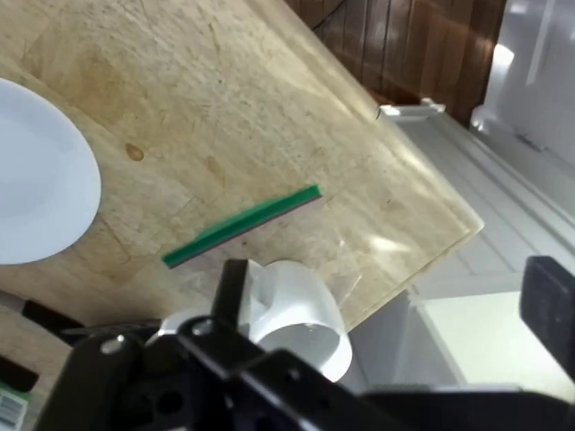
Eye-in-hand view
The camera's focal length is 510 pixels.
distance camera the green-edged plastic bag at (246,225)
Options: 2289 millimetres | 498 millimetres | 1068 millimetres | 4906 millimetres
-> 498 millimetres
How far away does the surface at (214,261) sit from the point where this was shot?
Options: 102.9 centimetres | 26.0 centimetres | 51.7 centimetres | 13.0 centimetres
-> 51.7 centimetres
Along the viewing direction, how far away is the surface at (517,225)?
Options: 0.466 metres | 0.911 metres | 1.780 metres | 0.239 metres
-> 0.911 metres
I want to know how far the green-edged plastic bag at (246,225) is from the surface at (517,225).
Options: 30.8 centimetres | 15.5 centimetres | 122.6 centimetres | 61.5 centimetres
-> 61.5 centimetres
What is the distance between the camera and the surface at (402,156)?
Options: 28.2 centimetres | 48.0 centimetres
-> 48.0 centimetres
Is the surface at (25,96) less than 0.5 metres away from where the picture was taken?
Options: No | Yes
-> Yes
